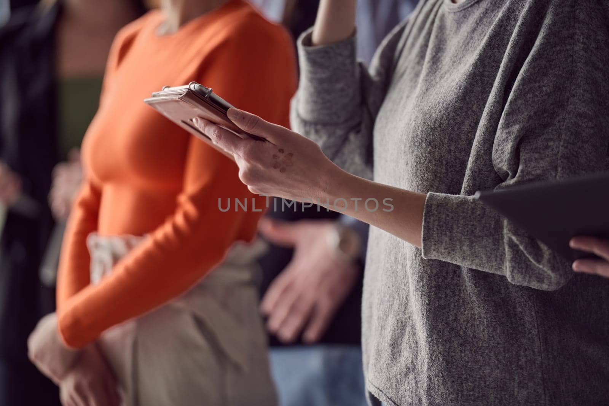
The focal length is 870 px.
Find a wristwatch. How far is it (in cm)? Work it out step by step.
Pixel: (345, 241)
Edge pixels: (332, 226), (357, 257)
Apparent span = √((357 − 332)² + (257 − 226)²) = 40 px
Actual span ≈ 4.8 cm
Depth = focal length × actual span / apparent span = 870 × 4.8 / 40 = 104.4 cm
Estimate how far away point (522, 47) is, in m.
0.57
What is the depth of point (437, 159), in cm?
59.3
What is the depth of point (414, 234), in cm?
57.4
